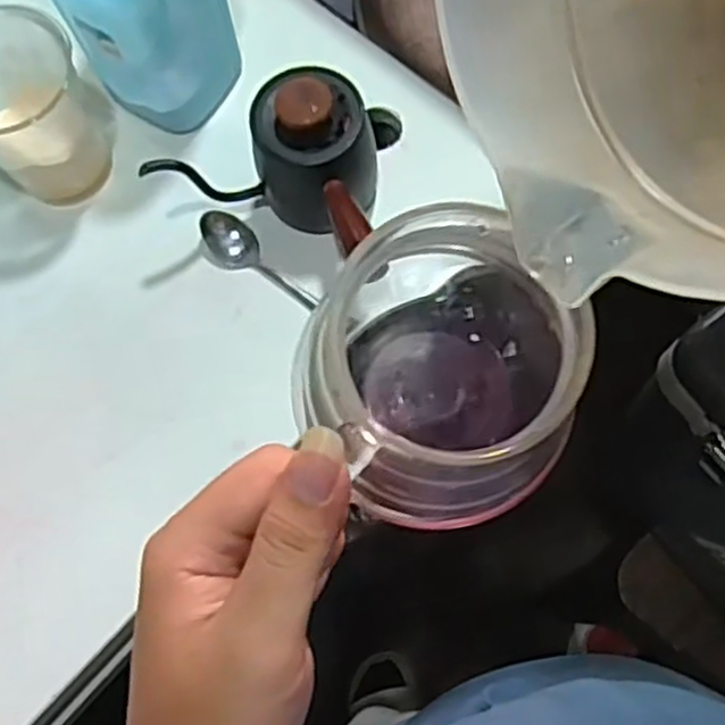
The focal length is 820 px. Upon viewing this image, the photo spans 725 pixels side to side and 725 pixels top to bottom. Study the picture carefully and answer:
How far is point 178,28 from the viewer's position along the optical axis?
1.903ft

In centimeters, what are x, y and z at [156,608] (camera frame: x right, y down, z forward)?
(-5.9, 7.2, 23.5)

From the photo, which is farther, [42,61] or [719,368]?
[719,368]

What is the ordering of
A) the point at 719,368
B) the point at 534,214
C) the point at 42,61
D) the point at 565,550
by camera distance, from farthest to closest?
the point at 565,550
the point at 719,368
the point at 42,61
the point at 534,214

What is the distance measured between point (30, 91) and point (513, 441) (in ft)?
1.586

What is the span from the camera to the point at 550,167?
0.216 meters

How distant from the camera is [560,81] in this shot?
0.233 meters

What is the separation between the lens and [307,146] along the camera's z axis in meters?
0.511

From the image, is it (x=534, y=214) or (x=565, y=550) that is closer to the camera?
(x=534, y=214)

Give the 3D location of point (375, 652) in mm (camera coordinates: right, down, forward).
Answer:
(24, 478, 1299)

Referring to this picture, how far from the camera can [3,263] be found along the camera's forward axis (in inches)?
23.82

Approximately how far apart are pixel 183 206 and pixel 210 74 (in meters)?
0.095

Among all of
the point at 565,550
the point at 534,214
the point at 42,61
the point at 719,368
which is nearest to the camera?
the point at 534,214

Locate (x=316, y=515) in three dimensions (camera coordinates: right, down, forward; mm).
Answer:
(-12, 43, 222)

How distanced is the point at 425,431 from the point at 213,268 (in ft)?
0.996

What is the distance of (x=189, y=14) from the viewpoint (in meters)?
0.578

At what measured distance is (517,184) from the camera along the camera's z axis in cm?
20.9

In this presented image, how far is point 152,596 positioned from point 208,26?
18.01 inches

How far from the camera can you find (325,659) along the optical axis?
1265 mm

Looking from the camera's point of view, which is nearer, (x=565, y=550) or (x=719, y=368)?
(x=719, y=368)

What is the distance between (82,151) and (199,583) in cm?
42.7

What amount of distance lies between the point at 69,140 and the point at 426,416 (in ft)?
1.194

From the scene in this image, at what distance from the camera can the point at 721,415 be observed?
2.085ft
